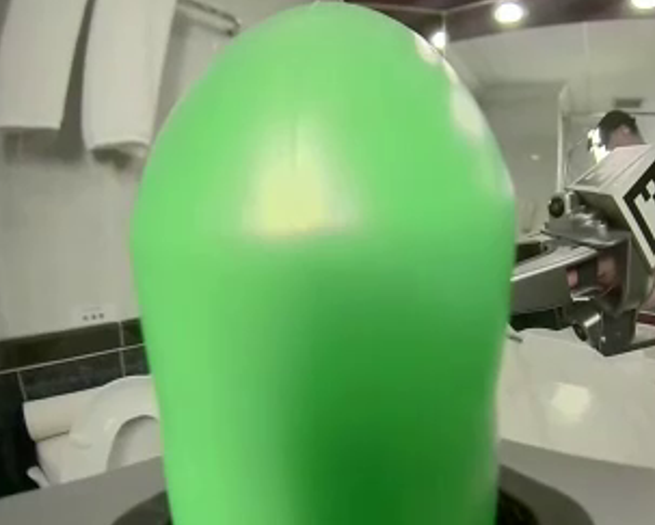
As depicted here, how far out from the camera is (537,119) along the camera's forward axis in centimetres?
210.3

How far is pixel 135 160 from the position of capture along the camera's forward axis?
0.65 meters

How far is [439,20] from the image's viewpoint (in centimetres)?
105.1

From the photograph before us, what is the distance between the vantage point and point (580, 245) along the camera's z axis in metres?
0.20

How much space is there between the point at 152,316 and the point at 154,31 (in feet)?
2.52

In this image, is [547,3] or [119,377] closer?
[119,377]

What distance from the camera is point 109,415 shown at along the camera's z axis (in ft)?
1.55

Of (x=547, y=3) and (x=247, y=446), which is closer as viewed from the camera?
(x=247, y=446)

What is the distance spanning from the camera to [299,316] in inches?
1.85

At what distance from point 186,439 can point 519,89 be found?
292.2 cm

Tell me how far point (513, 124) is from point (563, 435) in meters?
2.47

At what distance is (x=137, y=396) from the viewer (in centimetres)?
51.6

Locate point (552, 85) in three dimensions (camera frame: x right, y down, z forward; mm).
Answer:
(1628, -1301, 1902)

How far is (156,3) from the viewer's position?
0.54 metres

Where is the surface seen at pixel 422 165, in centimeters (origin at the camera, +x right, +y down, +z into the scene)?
(1.5, -1.6, 5.0)

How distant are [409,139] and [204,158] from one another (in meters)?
0.04

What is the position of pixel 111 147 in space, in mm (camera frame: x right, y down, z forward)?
(-419, -221, 550)

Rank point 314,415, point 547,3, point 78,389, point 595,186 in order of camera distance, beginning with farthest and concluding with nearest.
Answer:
point 547,3 → point 78,389 → point 595,186 → point 314,415

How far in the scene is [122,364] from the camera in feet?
2.23

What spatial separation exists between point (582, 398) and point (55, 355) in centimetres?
113.5

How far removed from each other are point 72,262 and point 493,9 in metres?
1.54

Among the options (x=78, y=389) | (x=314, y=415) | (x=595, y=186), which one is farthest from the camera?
(x=78, y=389)
